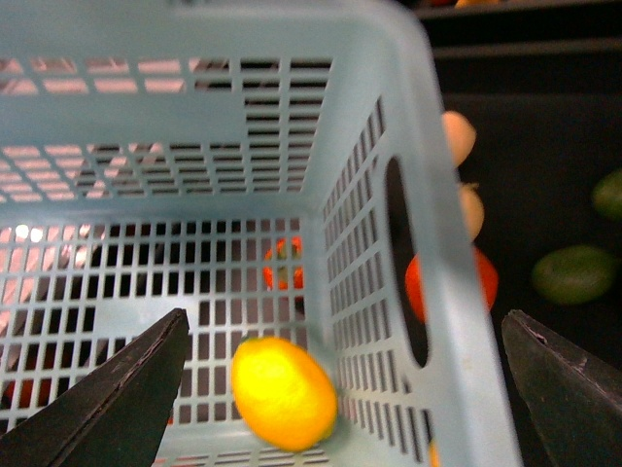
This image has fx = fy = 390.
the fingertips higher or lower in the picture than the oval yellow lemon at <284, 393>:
higher
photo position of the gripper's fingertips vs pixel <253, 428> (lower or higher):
higher
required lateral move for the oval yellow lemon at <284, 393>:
left
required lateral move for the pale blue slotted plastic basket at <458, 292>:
right
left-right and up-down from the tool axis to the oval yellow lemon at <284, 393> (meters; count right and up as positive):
[-0.027, -0.155]
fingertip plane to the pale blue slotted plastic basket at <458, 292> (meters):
0.046
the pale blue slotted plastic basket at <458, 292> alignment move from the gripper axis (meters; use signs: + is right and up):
[0.050, -0.025]
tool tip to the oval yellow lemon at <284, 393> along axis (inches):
4.0
